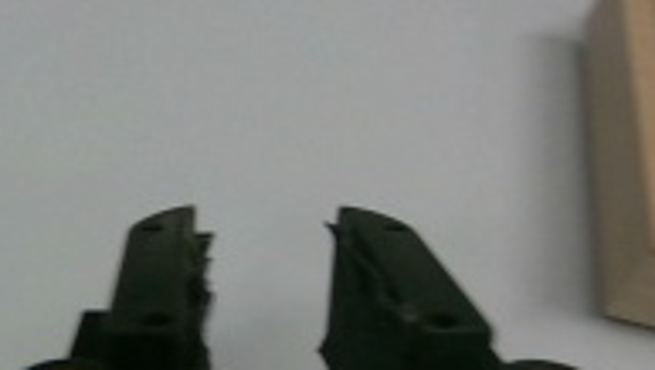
### So how far away from us is point (588, 89) in this picture (mm)?
253 mm

### Estimate how far from the lens point (476, 127) is. Answer in mm.
237 mm

### Point (222, 239) is how far from the camera (mm)?
190 mm

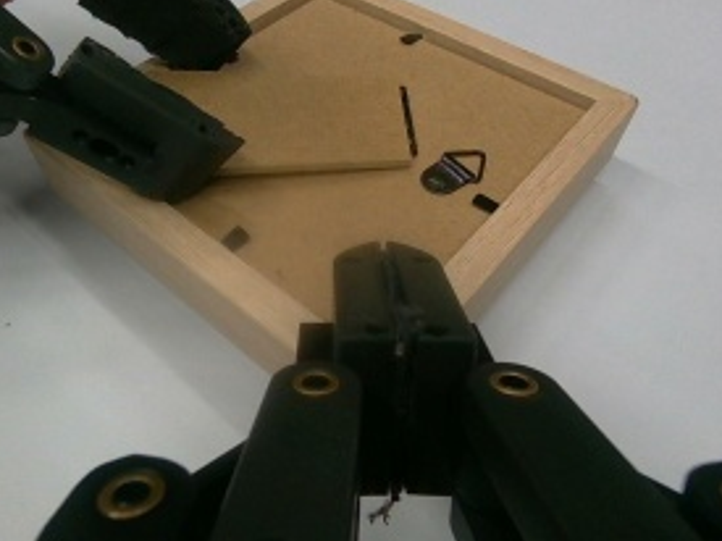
### So how far away from us is point (479, 250) in this picture (mm)?
119 mm

### Estimate how far from the lens point (463, 256) is. Answer in mm.
116 mm

### Point (413, 114) is how far from the camera (mm)?
161 mm

